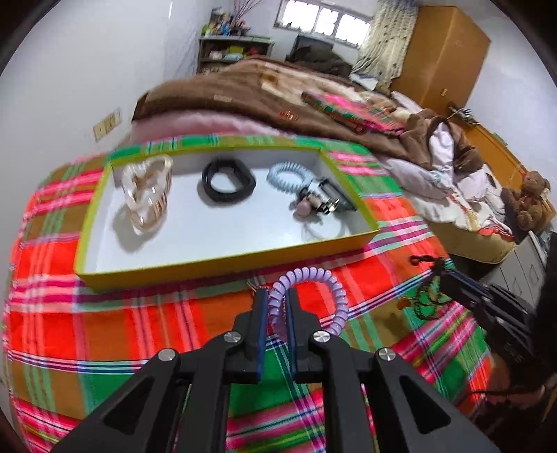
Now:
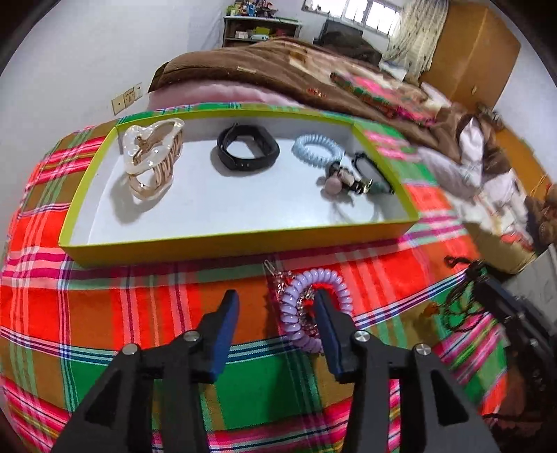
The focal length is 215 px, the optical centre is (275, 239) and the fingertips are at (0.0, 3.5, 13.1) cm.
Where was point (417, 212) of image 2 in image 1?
[379, 224]
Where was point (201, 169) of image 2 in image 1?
[190, 202]
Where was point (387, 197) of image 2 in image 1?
[351, 213]
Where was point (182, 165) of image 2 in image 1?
[173, 199]
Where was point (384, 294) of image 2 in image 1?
[353, 296]
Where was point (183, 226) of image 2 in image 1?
[181, 253]
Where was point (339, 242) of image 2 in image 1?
[311, 256]
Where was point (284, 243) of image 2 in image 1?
[265, 261]
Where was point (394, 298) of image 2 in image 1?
[362, 298]
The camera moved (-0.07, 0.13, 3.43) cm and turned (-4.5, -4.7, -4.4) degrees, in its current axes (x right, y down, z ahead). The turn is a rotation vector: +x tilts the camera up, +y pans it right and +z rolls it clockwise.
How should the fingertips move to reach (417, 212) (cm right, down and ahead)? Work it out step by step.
In image 1: (379, 224)
Lens distortion: too large to triangulate
Depth by eye ≈ 15.3 cm
Right of the camera ≈ 12.2 cm
Down from the camera ≈ -2.3 cm
Offset = (right, down, depth) − fingertips = (12.2, -2.3, 15.3) − (0.0, 3.5, 13.1) = (12.2, -5.8, 2.2) cm
Between the fingers? no
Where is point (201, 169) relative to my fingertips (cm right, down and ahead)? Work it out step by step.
In image 1: (190, 202)
Lens distortion: small
Corrected for the turn = (190, 202) rotated by (4.5, 4.7, 4.4) degrees = (212, 180)
Shift in x = 212 − 201 = 11 px
Pixels from centre = 212 − 275 = -63 px
Depth = (focal length × move right − pixels from centre × move ahead) ÷ shift = (215 × (-0.07) − (-63) × 3.43) ÷ 11 = (-15.05 − (-216.09)) ÷ 11 = 201.04 ÷ 11 = 18.3 cm
Right of the camera ≈ -6.8 cm
Down from the camera ≈ -6.5 cm
Offset = (right, down, depth) − fingertips = (-6.8, -6.5, 18.3) − (0.0, 3.5, 13.1) = (-6.8, -10.0, 5.2) cm
Between the fingers? no
